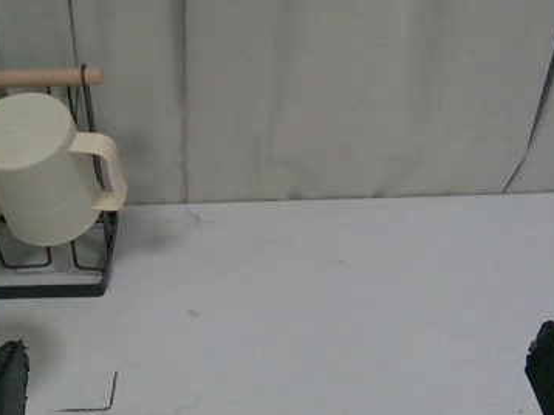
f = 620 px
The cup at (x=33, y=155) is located 0.35 m from the end effector's fingertips.
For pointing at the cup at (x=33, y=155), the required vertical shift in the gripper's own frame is down.
